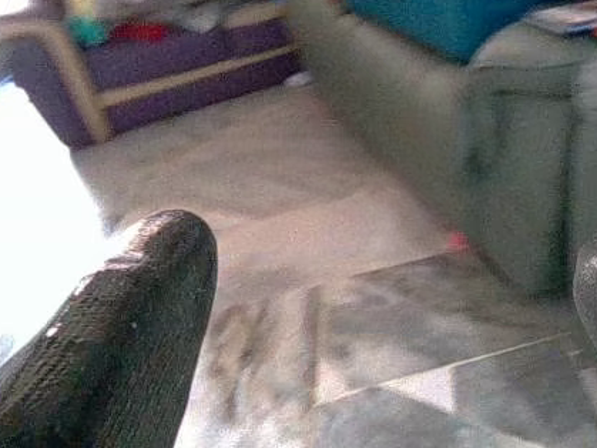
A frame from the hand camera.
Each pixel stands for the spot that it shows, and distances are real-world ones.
measured distance the spot at column 126, row 306 to the spot at column 452, row 141:
101.9 cm
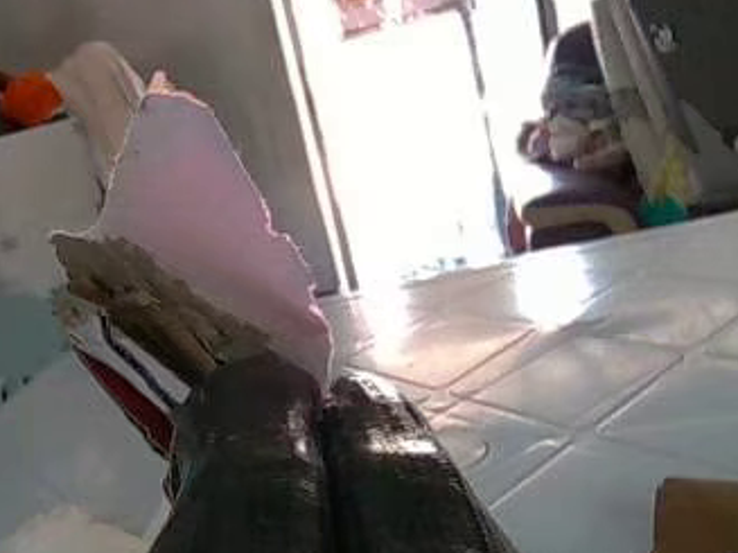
measured distance the spot at column 610, row 488 to the spot at column 292, row 414:
34.7 cm
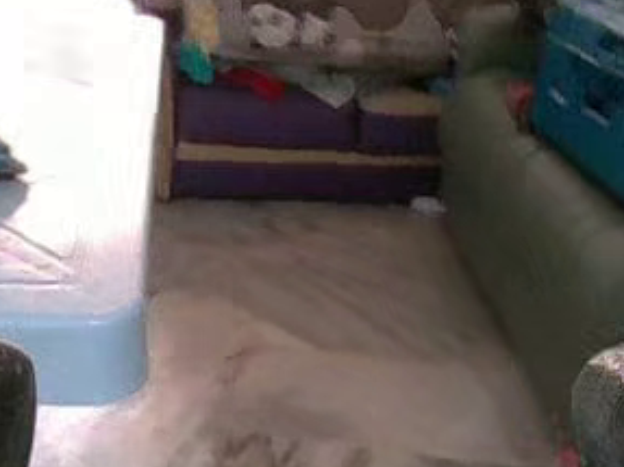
measured distance the spot at column 111, row 192 to the spot at column 240, row 446:
104.9 cm
